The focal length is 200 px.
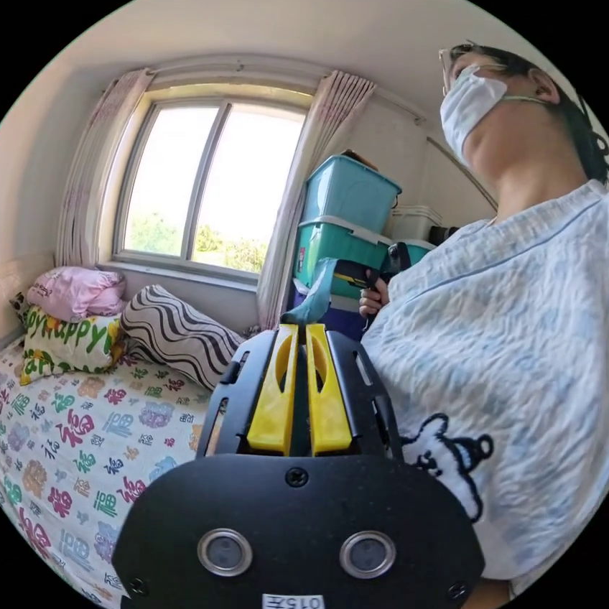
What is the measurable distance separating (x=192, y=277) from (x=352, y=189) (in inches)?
50.59

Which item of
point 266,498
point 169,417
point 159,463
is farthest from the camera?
point 169,417

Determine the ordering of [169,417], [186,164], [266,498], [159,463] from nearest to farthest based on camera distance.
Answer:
[266,498] → [159,463] → [169,417] → [186,164]

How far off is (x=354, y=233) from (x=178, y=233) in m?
1.48

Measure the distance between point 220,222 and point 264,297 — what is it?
79.5 centimetres

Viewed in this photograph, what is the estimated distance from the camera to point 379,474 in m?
0.04

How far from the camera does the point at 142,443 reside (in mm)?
646

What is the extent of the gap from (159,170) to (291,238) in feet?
4.71

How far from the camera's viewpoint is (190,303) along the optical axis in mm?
1427

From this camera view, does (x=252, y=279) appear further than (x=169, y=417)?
Yes

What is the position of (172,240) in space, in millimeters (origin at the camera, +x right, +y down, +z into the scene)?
(-1143, -577, 1500)

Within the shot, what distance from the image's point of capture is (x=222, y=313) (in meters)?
1.49

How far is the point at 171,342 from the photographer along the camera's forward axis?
3.466ft

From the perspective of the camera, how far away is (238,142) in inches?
53.77

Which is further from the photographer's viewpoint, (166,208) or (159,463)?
(166,208)

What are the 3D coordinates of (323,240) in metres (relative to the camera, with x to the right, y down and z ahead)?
(0.083, -0.280, 0.867)

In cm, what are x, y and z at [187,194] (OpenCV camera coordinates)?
(-99.4, -95.0, 141.7)

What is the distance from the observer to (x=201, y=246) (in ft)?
5.15

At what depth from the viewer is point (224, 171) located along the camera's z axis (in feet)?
4.70

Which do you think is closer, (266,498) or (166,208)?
(266,498)

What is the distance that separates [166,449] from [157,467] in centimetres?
11.9

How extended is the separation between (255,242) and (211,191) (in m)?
0.60

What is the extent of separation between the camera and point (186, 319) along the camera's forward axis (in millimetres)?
1175
